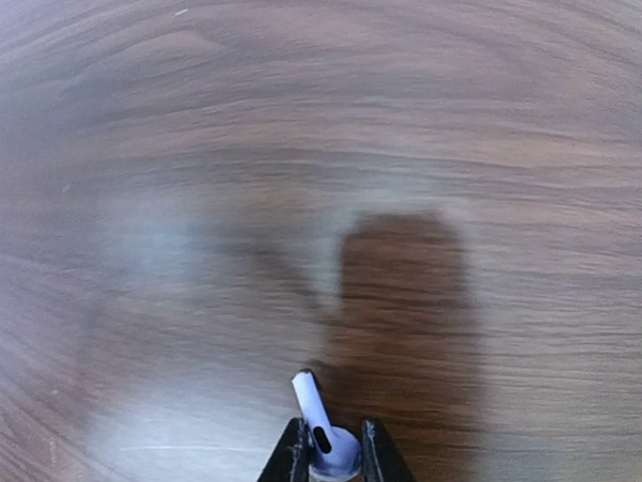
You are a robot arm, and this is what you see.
Operator: nearer the camera? point (507,119) or point (60,249)
Robot: Point (507,119).
Operator: Does point (598,330) appear deeper in the image than point (160,381)?
Robot: no
Operator: Point (236,127) — depth? Round it.
Robot: Approximately 5 inches.
Operator: In this picture, how far from the camera is point (190,73)? Round it.
Robot: Estimated at 5 inches.
Operator: I'd like to know the distance between point (190,73) and point (598,330). Round it.
Robot: It comes to 7 inches.
Operator: Given 8.9 inches, is point (151,394) nearer the camera than that?
Robot: yes
